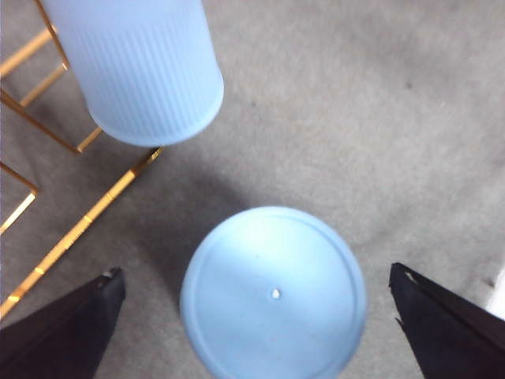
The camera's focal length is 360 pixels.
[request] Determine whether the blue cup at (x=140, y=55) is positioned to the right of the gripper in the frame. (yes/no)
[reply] No.
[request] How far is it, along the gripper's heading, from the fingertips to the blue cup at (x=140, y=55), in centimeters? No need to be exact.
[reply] 6
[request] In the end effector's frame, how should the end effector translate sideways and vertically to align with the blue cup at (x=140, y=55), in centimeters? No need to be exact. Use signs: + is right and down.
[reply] [-5, -7]
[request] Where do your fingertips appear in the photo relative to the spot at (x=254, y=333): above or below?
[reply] Above.
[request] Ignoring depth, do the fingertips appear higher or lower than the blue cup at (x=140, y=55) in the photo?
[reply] Lower.
